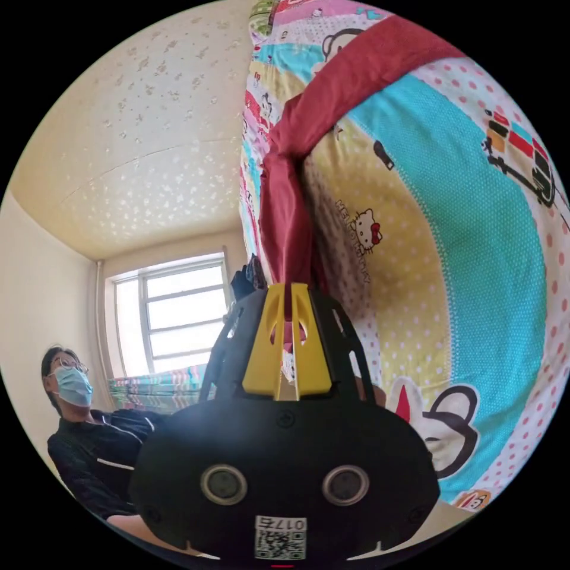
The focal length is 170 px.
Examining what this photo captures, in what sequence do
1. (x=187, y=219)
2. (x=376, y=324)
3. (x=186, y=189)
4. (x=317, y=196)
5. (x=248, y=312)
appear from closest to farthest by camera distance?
(x=248, y=312), (x=376, y=324), (x=317, y=196), (x=186, y=189), (x=187, y=219)

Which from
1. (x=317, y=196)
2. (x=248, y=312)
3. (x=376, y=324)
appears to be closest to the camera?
(x=248, y=312)

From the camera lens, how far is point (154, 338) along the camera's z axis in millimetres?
1817

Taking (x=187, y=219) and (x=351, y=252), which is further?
(x=187, y=219)

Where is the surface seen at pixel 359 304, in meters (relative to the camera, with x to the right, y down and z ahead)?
(0.110, 0.021, 0.233)

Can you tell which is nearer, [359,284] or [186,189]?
[359,284]

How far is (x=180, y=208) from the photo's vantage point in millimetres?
1380

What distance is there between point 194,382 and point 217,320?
809 mm

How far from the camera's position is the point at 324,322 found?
86mm

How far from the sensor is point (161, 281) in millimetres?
1970

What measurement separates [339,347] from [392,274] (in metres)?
0.14

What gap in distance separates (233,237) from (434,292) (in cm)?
217.4

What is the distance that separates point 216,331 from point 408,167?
7.289 ft

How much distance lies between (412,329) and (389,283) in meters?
0.06

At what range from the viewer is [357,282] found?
0.23m

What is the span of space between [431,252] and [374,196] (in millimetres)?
95

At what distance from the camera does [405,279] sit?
0.15 metres

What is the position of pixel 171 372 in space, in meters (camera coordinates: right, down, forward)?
(-1.358, 0.976, 1.569)

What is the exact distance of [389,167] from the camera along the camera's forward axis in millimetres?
126

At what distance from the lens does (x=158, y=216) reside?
134.9 cm

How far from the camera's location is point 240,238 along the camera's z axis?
2029 mm

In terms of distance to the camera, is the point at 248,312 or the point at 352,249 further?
the point at 352,249

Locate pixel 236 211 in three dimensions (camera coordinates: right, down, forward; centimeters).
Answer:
(-55.6, -88.4, 169.3)
